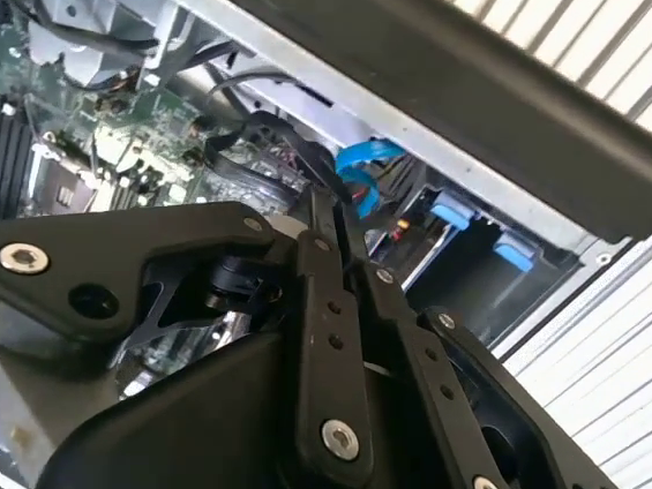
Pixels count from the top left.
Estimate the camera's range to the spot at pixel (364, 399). 0.076 m.
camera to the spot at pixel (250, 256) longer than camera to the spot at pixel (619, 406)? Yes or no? No.
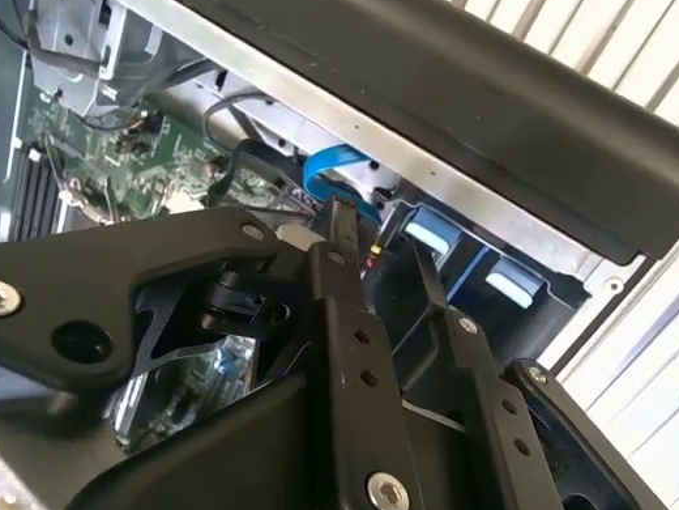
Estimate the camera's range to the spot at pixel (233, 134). 0.368 m.
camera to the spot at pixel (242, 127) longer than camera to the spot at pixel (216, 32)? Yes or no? Yes.
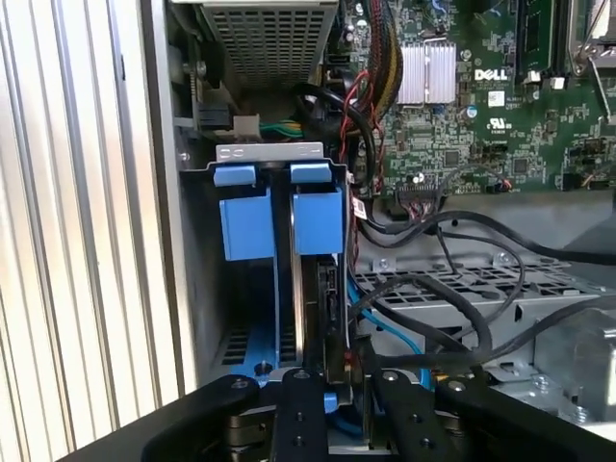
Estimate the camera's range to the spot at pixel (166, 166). 0.144 m.
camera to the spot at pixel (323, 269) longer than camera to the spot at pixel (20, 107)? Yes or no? No.
